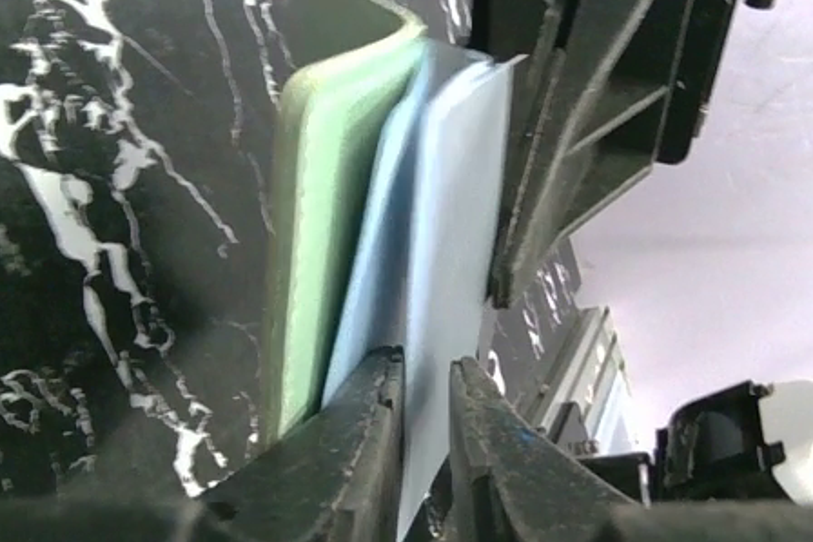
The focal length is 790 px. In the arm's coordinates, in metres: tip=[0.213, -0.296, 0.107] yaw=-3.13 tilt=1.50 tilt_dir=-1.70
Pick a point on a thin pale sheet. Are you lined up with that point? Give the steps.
Thin pale sheet: pixel (318, 216)
Where the gripper would land, going straight down: (58, 443)
Gap right in the picture ≈ -0.055 m, after correcting for the viewing angle (in raw pixels, the point is right of the landing spot)
Gap up in the picture ≈ -0.004 m
Picture right, in the arm's axes = (cos(yaw), sin(yaw)) = (cos(-3.13), sin(-3.13)) = (-1.000, -0.012)
Picture up, in the arm's axes = (-sin(yaw), cos(yaw)) = (0.012, -1.000)
Move = gap right × picture right + gap up × picture up = -0.055 × (-1.000, -0.012) + (-0.004) × (0.012, -1.000) = (0.055, 0.005) m
Target = tip + move = (0.213, -0.296) + (0.055, 0.005) = (0.268, -0.291) m
Length of the move = √(0.055² + 0.005²) = 0.055 m
Lined up (within 0.02 m)? 0.055 ≥ 0.02, so no
